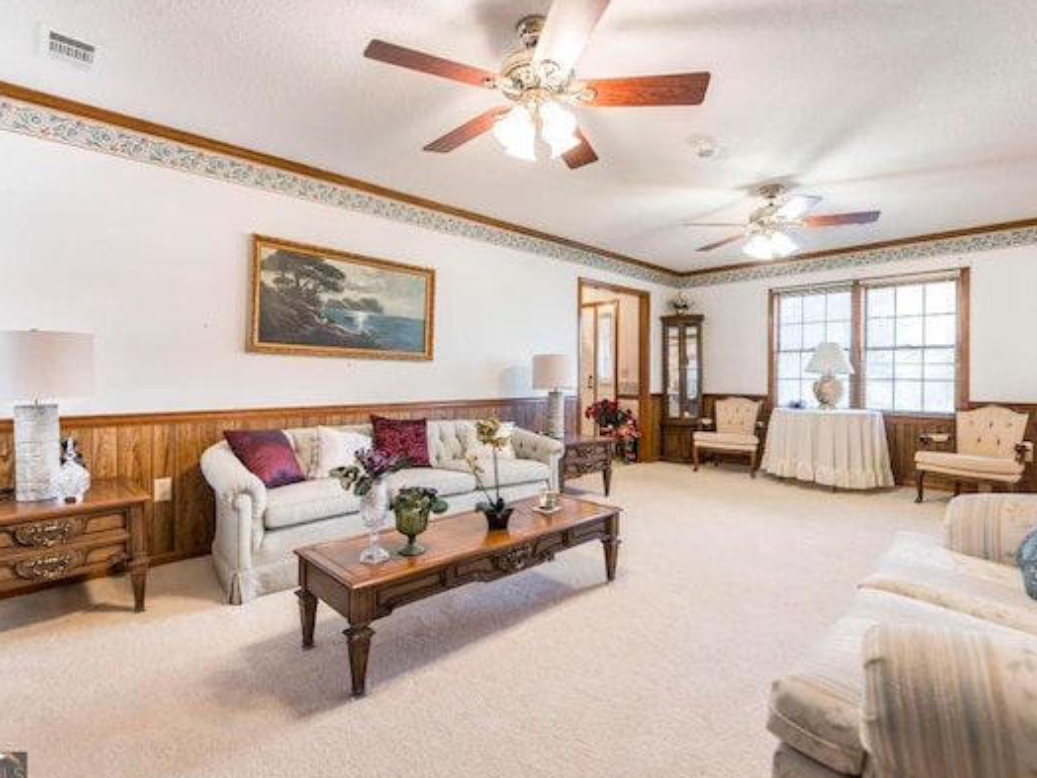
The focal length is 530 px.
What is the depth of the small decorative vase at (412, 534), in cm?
215.0
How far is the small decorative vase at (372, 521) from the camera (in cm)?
215.8
